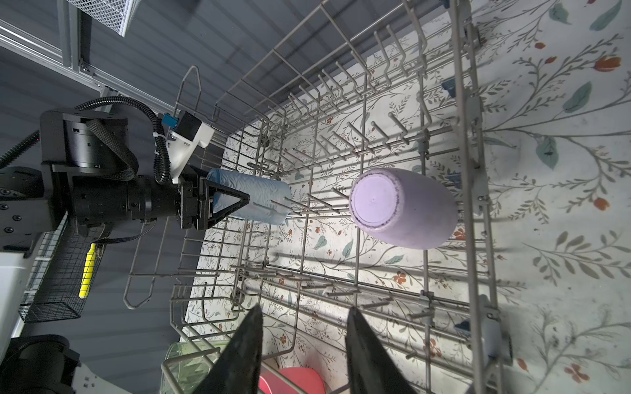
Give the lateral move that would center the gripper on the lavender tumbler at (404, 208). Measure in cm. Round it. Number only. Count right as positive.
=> 7
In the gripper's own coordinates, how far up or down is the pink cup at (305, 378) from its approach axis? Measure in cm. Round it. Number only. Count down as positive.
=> 28
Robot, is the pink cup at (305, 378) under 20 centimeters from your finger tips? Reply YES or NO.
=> NO
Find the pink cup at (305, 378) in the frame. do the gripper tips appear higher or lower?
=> higher
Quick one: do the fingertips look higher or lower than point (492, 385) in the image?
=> higher
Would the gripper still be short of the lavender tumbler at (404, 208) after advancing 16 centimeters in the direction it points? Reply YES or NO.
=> NO
